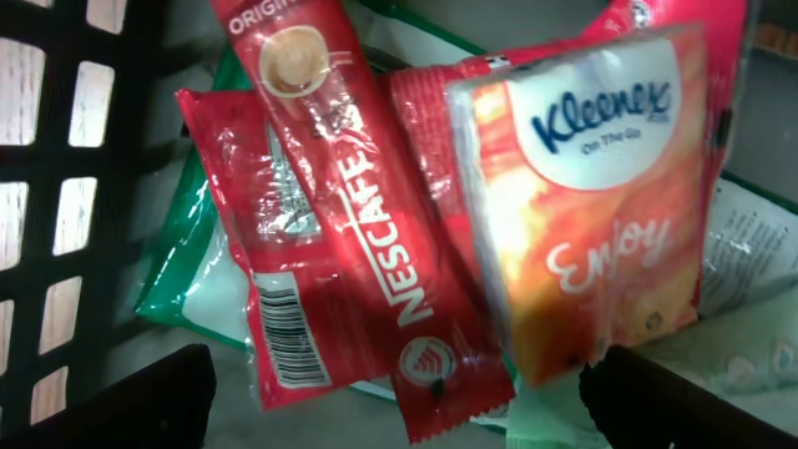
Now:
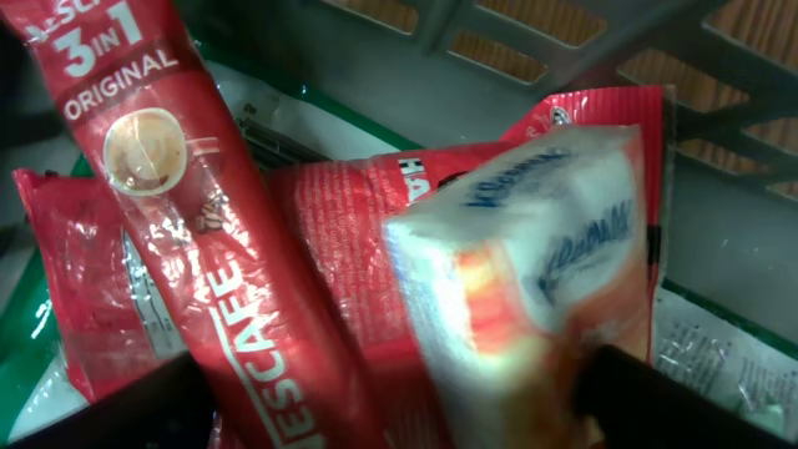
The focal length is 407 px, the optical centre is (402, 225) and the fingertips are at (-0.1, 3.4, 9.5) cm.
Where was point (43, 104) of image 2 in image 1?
[186, 35]
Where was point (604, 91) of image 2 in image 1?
out of view
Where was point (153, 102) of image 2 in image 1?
[304, 20]
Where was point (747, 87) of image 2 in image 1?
out of view
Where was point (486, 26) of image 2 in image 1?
out of view
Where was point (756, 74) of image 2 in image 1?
out of view
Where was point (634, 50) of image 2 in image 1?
out of view
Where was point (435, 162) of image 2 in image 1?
[519, 56]
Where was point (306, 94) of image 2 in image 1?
[395, 12]
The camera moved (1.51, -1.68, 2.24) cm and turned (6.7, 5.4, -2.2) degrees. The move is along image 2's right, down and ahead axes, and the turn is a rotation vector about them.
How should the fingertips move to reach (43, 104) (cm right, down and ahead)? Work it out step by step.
Same point in image 1: (186, 35)
Lens distortion: small
Without the rotation = (186, 35) rotated by (-6.7, -5.4, 2.2) degrees = (153, 73)
Shift in x = 153 - 43 = 110 px
Pixels from centre = 153 - 402 = -249 px
Depth = (focal length * move right - pixels from centre * move ahead) / shift = (407 * 1.51 - (-249) * 2.24) / 110 = (614.57 - (-557.76)) / 110 = 1172.33 / 110 = 10.7 cm
Right of the camera: about -9.6 cm
Down from the camera: about -3.2 cm
Offset = (right, down, depth) - fingertips = (-9.6, -3.2, 10.7) - (-0.1, 3.4, 9.5) = (-9.5, -6.6, 1.2) cm
Would closing now pinch that exact spot? no
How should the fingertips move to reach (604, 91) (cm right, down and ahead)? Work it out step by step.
Same point in image 1: out of view, so can't triangulate
Estimated depth: about 10.1 cm
Right of the camera = (x - centre x) * depth / focal length = (604 - 402) * 10.1 / 407 = 5.0 cm
Down from the camera = (y - centre y) * depth / focal length = (91 - 225) * 10.1 / 407 = -3.3 cm
Offset = (right, down, depth) - fingertips = (5.0, -3.3, 10.1) - (-0.1, 3.4, 9.5) = (5.1, -6.7, 0.6) cm
Would closing now pinch that exact spot? no
